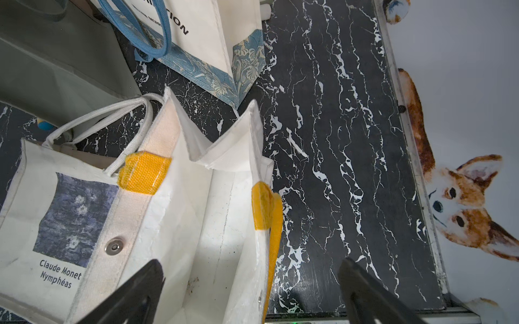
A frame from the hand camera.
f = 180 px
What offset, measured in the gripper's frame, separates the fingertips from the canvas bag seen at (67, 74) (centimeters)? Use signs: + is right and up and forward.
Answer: [-32.4, +7.7, +28.2]
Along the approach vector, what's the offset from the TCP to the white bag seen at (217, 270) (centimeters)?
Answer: 15.6
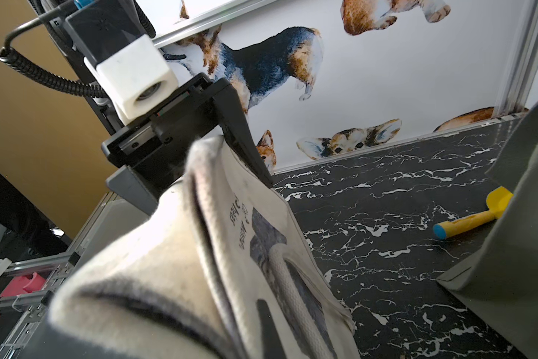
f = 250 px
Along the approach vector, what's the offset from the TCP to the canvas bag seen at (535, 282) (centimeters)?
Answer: 14.4
